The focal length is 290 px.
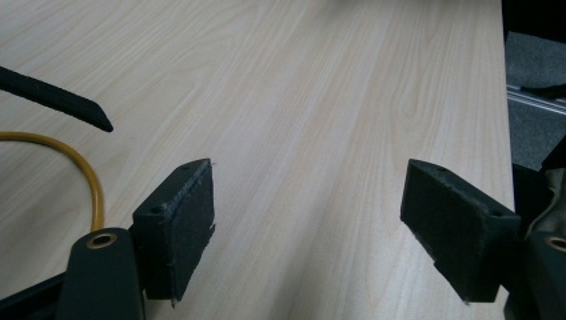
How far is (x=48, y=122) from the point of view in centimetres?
19.8

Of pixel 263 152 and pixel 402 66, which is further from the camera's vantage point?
pixel 402 66

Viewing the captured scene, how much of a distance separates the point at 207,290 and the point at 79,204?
0.09m

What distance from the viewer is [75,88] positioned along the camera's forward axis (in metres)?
0.22

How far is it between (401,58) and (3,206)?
0.980 ft

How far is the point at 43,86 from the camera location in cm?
9.8

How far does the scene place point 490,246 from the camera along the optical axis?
6.7cm

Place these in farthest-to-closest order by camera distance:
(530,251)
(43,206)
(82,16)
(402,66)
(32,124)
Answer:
1. (82,16)
2. (402,66)
3. (32,124)
4. (43,206)
5. (530,251)

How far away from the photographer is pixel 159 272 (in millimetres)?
70

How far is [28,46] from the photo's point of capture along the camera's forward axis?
0.796ft

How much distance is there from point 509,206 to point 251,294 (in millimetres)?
161

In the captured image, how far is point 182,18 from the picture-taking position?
27.4 cm

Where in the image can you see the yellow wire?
[87, 168]

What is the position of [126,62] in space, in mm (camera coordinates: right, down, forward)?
(-129, -81, 236)

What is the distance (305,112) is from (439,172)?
13.4cm

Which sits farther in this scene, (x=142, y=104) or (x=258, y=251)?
(x=142, y=104)

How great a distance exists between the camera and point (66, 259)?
148 millimetres

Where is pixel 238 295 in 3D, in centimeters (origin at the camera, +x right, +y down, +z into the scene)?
(-2.2, 6.7, 14.2)
